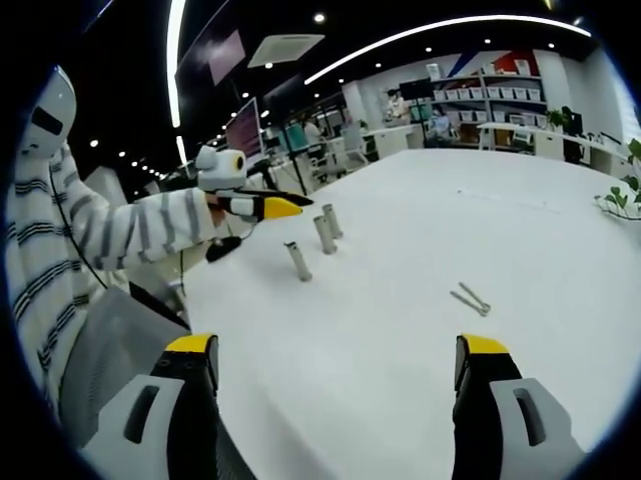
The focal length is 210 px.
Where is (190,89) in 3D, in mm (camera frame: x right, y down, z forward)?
(-2570, -2863, 2454)

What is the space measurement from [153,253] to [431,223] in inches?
19.41

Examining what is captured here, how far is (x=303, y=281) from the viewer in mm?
315

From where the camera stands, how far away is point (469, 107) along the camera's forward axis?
10.705 ft

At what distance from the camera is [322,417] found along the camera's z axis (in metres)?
0.137

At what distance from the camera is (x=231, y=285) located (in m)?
0.365

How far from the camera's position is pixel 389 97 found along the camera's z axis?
444.7cm

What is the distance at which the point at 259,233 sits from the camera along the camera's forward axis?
1.826ft

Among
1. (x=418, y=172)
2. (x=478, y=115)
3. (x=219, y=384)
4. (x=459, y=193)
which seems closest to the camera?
(x=219, y=384)

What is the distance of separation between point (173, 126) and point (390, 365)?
17.675 ft

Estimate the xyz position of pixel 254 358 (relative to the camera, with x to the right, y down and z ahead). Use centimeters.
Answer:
(-8.8, 13.3, 21.1)

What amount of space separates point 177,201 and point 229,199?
0.101 metres

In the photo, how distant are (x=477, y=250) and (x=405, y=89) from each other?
4.009 metres

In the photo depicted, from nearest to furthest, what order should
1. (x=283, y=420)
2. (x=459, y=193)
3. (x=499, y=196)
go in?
1. (x=283, y=420)
2. (x=499, y=196)
3. (x=459, y=193)

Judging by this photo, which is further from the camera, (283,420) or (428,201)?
(428,201)

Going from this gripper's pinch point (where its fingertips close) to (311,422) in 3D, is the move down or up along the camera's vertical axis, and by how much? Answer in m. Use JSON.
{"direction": "down", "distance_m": 0.091}

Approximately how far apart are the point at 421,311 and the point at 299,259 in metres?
0.175

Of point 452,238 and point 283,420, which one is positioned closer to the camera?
point 283,420

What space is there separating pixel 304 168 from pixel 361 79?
182.53 inches

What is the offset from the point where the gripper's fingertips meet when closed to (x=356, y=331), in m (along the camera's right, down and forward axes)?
(0.023, 0.030, 0.086)

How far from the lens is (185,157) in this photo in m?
4.184

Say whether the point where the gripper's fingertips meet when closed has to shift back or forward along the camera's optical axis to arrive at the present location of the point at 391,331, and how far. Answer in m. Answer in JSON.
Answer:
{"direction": "forward", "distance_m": 0.073}

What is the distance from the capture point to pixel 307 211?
0.586 metres

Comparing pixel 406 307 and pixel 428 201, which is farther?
pixel 428 201

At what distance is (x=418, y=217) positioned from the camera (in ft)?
1.242

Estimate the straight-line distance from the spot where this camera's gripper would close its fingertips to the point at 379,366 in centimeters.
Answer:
7.7

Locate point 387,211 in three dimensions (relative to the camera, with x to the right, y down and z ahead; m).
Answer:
(0.121, -0.072, 0.440)
